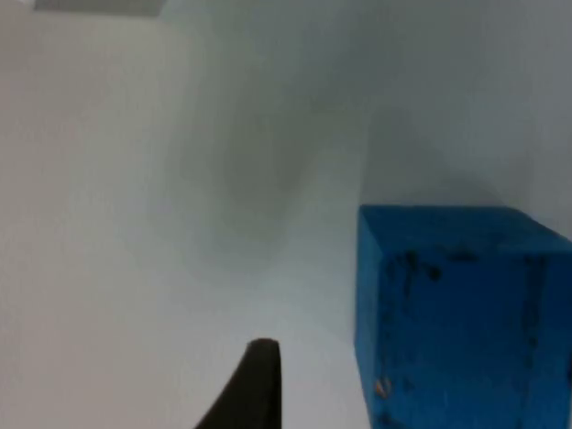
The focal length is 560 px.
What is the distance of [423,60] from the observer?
0.169 m

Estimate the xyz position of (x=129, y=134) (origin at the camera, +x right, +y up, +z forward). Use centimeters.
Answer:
(-4.8, 2.5, 17.4)

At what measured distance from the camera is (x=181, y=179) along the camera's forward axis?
176 millimetres

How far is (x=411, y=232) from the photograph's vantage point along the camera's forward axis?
0.488ft

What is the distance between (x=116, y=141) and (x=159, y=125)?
14 mm

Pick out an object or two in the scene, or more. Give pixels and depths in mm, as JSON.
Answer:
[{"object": "block", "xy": [458, 317], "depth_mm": 134}]

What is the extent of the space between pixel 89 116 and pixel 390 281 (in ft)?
0.345

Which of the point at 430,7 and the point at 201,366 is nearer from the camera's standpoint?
the point at 430,7

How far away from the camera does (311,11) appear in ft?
0.548

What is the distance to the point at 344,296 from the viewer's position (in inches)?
7.17

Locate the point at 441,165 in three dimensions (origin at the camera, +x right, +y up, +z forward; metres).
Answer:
(0.048, 0.015, 0.174)

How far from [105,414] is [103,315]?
0.118ft

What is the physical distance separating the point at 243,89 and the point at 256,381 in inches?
3.97

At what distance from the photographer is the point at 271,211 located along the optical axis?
178 mm

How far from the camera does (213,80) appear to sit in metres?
0.171

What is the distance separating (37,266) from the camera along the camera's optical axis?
18.2 cm
